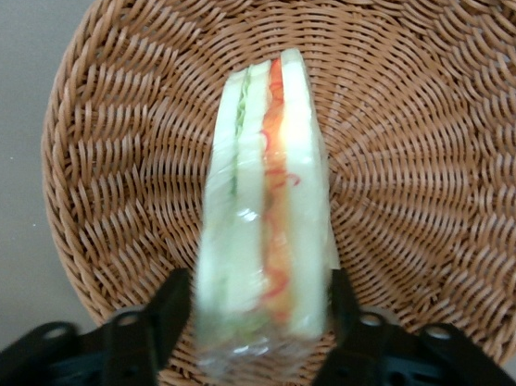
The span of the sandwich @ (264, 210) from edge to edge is 56 mm.
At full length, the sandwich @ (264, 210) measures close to 138 mm.
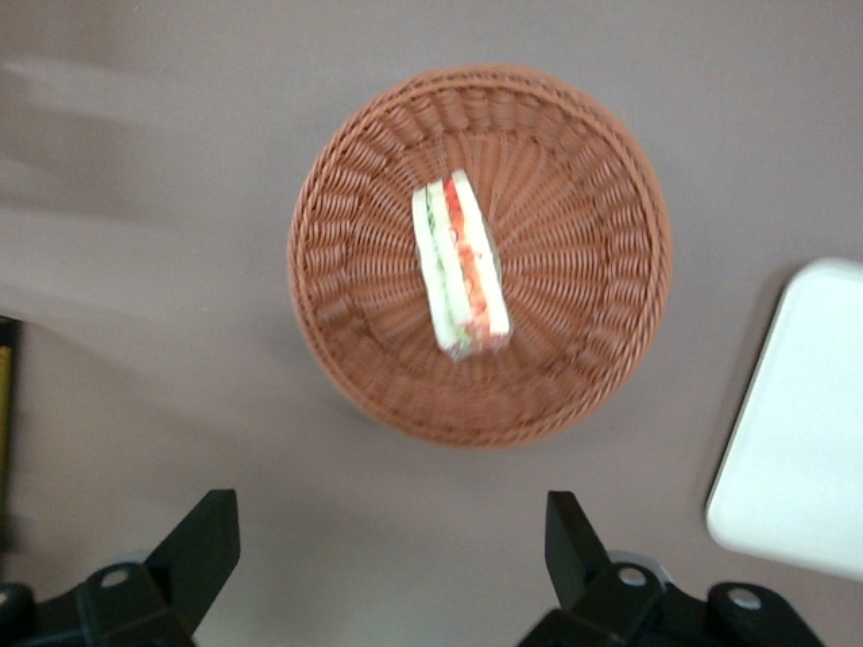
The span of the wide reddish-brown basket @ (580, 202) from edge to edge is 290 mm.
